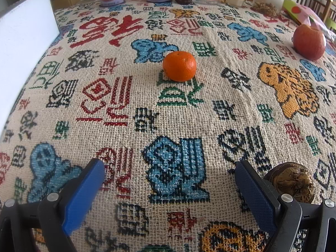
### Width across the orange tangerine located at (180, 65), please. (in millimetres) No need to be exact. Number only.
32

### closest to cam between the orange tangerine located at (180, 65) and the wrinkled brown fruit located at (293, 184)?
wrinkled brown fruit

